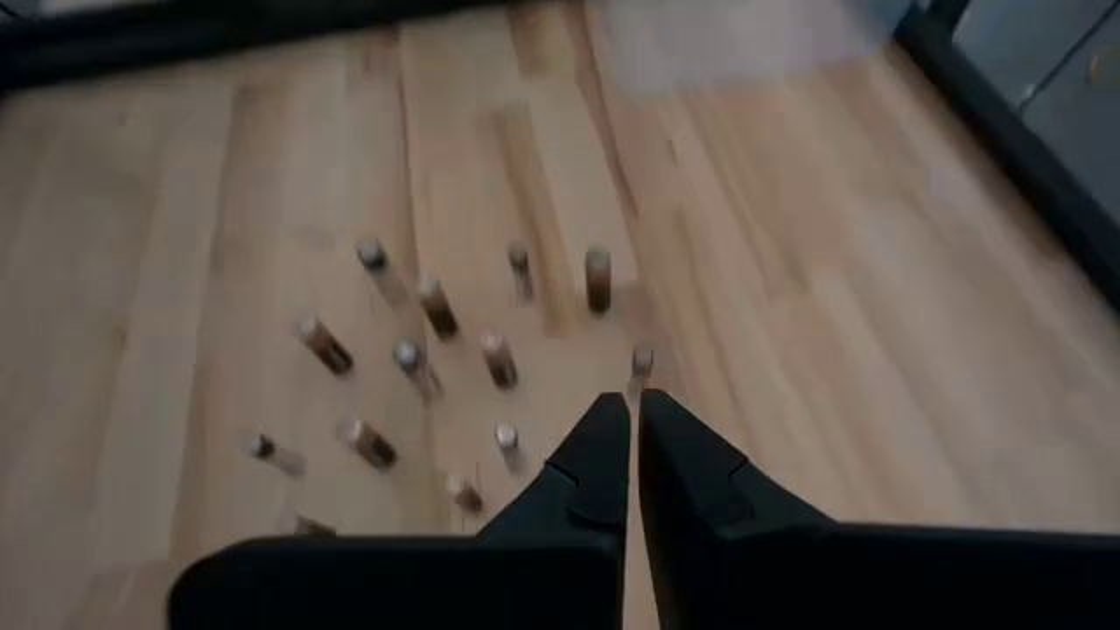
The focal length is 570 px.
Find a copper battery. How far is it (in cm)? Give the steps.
Position in the image: (312, 333)
Edges: (301, 321), (349, 372)
Apparent size = √((349 - 301)² + (372 - 321)²) = 70 px
Real size ≈ 3.6 cm
Distance = focal length · real size / apparent size = 570 · 3.6 / 70 = 29.3 cm
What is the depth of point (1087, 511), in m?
0.253
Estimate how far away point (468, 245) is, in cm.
33.7
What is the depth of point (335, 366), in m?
0.297
